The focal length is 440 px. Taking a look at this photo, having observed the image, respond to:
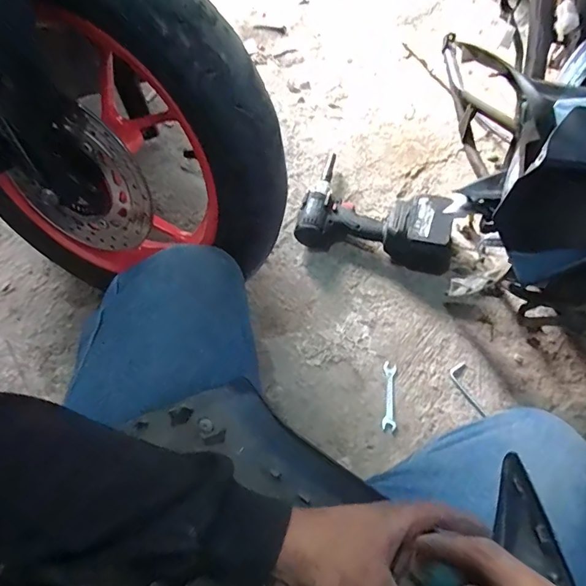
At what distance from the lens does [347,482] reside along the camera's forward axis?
1.159ft

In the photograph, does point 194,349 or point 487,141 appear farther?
point 487,141

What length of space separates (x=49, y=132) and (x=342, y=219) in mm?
459

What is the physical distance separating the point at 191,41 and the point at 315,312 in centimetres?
45.4

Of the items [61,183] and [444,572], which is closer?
[444,572]

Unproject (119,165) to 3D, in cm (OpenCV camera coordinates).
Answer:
(-20.8, -15.3, 52.9)

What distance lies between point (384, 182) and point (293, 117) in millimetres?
268

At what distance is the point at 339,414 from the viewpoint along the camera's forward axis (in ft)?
2.223

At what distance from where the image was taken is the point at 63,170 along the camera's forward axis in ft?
1.960

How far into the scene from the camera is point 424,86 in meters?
0.990

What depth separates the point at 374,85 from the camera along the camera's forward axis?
3.301 feet

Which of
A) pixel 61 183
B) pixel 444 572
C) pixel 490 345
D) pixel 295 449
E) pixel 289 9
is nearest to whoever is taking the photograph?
pixel 444 572

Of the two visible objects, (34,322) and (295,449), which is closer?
(295,449)

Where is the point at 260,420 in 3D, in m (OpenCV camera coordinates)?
(-0.027, 0.108, 0.374)

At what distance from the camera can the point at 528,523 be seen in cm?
30.9

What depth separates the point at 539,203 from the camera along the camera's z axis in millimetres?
447

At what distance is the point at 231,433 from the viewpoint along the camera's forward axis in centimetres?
36.7

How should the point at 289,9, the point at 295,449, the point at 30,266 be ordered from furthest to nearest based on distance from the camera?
the point at 289,9
the point at 30,266
the point at 295,449

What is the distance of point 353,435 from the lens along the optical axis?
661 millimetres

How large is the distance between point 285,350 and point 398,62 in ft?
2.477

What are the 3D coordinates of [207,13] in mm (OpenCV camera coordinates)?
(-82, -270, 426)

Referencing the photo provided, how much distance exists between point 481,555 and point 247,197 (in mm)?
428

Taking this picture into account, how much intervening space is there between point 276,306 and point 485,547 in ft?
1.783
